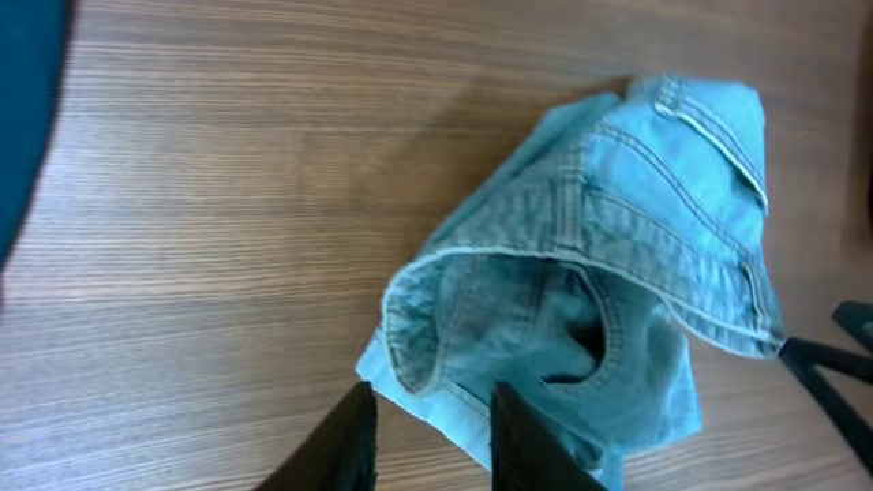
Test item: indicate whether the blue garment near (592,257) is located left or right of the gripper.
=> Right
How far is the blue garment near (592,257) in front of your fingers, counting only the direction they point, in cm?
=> 12.9 centimetres
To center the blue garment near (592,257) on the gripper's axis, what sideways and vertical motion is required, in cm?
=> Right by 7.9 centimetres; down by 3.1 centimetres
